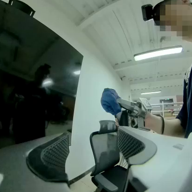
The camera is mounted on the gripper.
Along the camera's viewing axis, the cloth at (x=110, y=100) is 27 cm out.
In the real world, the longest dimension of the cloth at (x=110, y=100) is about 11 cm.
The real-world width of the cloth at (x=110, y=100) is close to 7 cm.
